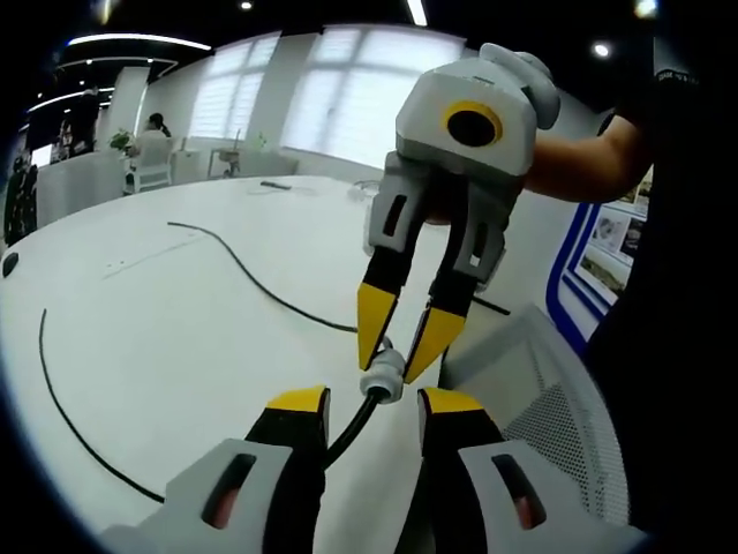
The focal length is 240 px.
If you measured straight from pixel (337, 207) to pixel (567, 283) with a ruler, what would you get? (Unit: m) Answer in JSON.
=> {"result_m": 1.881}
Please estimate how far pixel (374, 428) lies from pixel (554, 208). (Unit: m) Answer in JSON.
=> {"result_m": 2.423}
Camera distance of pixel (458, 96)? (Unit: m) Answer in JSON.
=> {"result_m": 0.078}
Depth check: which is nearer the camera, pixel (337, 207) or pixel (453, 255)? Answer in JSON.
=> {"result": "pixel (453, 255)"}
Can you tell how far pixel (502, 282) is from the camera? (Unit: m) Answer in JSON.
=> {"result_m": 2.208}
